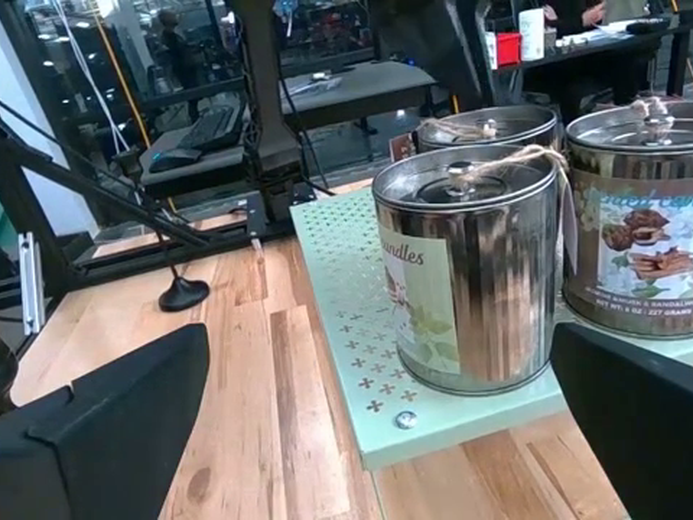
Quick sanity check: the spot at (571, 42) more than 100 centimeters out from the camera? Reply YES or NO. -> YES
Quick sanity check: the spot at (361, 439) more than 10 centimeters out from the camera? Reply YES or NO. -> YES
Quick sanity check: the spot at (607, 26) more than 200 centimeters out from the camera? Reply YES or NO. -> YES
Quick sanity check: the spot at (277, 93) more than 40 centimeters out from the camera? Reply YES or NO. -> YES
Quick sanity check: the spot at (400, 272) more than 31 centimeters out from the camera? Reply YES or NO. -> NO
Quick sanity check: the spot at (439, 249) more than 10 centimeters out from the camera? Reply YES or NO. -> YES
